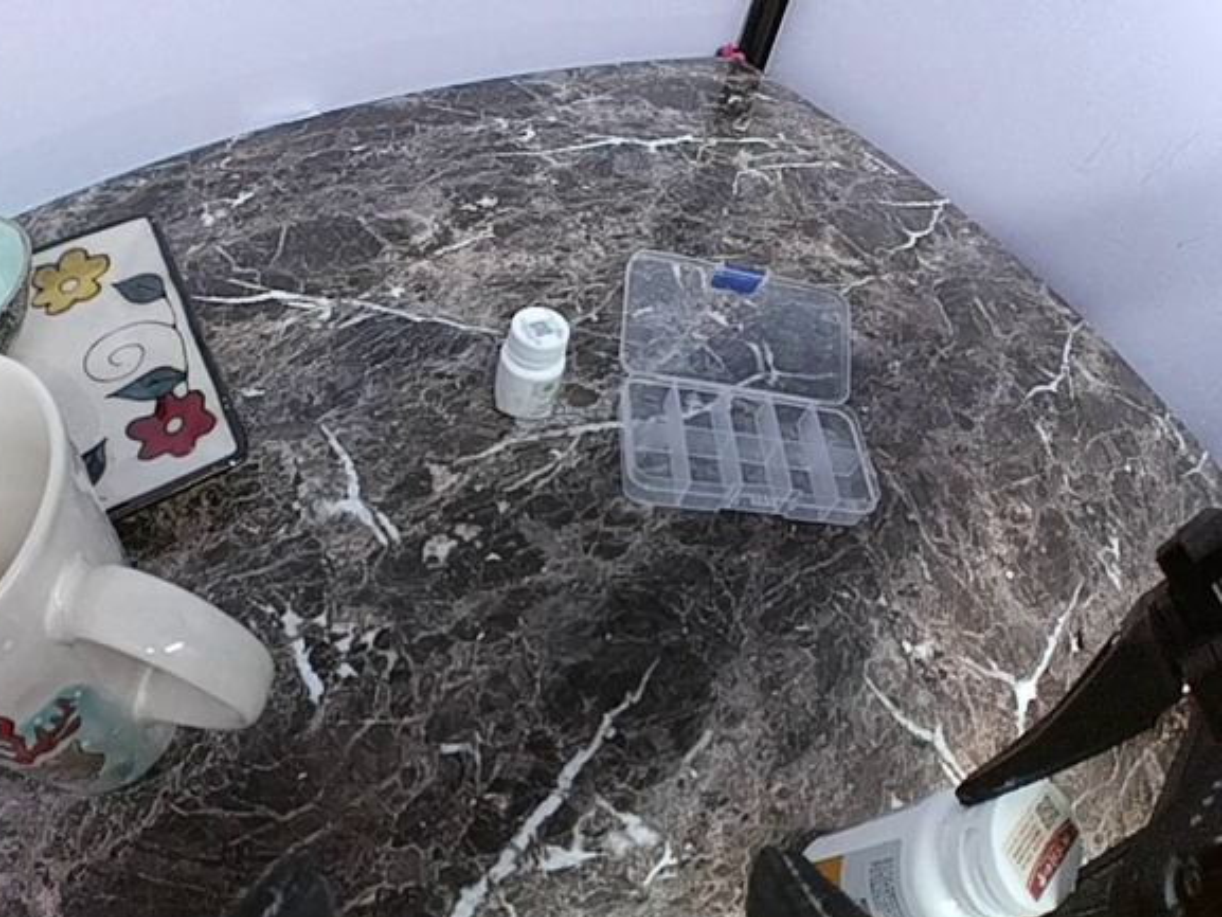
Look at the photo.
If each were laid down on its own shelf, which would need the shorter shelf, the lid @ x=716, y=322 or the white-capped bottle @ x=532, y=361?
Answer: the white-capped bottle
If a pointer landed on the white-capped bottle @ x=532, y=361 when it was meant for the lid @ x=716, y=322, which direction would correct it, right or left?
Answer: right
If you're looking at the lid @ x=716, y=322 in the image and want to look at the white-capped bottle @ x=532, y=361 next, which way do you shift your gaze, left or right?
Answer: left
